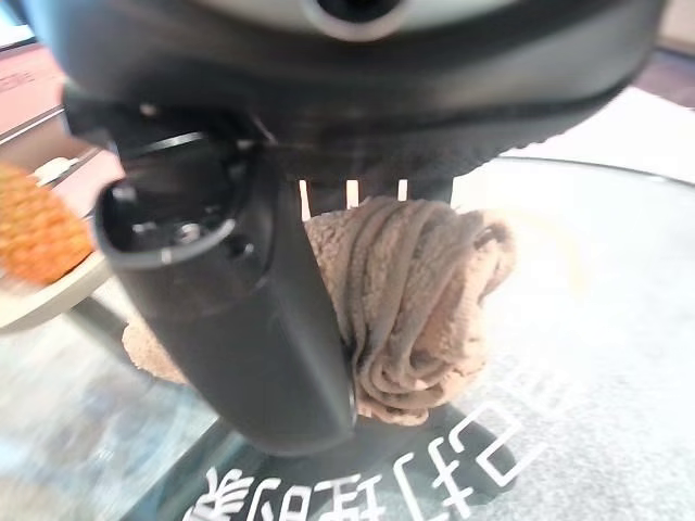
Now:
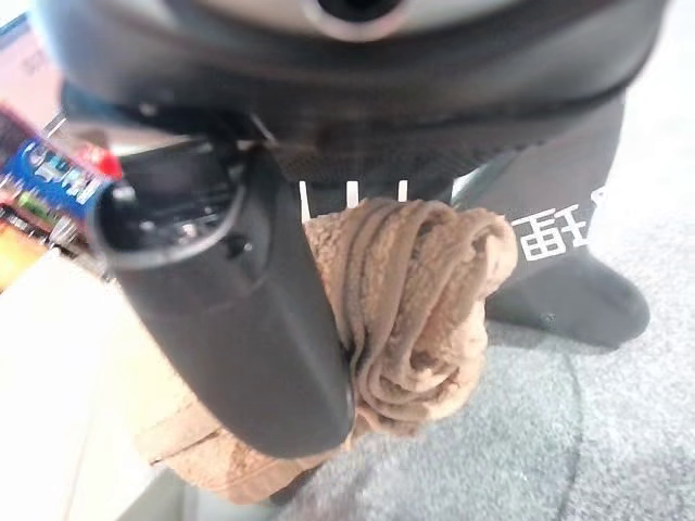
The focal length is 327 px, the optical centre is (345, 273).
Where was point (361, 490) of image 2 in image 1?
out of view
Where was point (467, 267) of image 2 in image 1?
moved
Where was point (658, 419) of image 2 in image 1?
out of view
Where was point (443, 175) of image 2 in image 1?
on the gripper
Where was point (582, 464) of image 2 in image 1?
out of view
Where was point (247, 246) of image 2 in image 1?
moved
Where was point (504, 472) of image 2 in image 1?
out of view
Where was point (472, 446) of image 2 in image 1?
out of view
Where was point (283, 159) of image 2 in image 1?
on the gripper
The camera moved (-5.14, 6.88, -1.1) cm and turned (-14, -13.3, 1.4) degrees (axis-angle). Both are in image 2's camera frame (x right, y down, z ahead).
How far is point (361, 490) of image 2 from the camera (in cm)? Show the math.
Same point in image 1: out of view, so can't triangulate
Depth by eye ≈ 47.7 cm
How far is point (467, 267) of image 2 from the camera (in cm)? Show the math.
Same point in image 1: it moved, so can't triangulate
Depth by eye ≈ 7.1 cm
